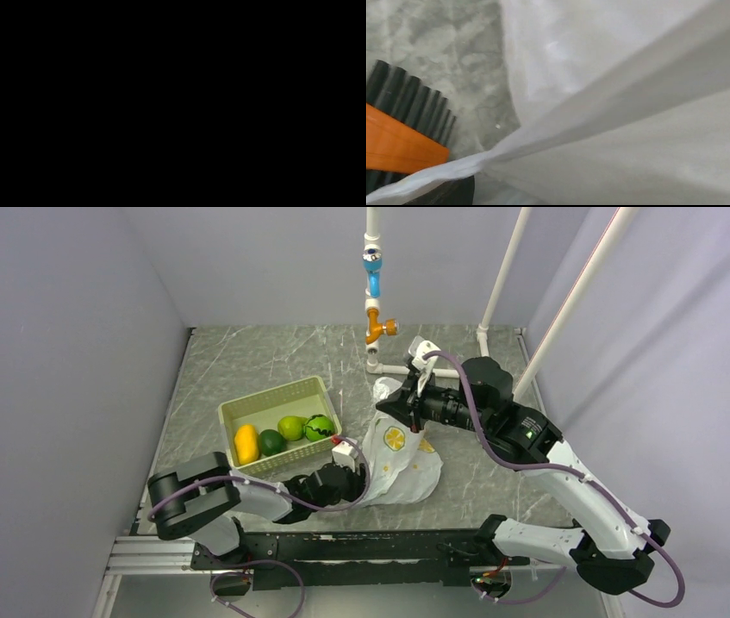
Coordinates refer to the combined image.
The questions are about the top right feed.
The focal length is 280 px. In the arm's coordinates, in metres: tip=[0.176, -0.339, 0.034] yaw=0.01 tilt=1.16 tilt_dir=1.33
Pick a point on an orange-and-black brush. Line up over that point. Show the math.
Orange-and-black brush: pixel (384, 140)
Going straight down, the gripper lands at: (511, 178)
Offset right in the image ≈ -0.067 m
Offset up in the image ≈ 0.015 m
Image right, in the arm's axes = (cos(yaw), sin(yaw)) = (cos(0.01), sin(0.01)) = (1.000, 0.010)
Image up, in the arm's axes = (-sin(yaw), cos(yaw)) = (-0.010, 1.000)
Move = offset right × image right + offset up × image up = -0.067 × (1.000, 0.010) + 0.015 × (-0.010, 1.000) = (-0.067, 0.014) m
New position = tip + move = (0.176, -0.339) + (-0.067, 0.014) = (0.109, -0.325) m
Length of the move = √((-0.067)² + 0.014²) = 0.068 m
Lined up before the move (within 0.02 m)? 0.068 ≥ 0.02, so no
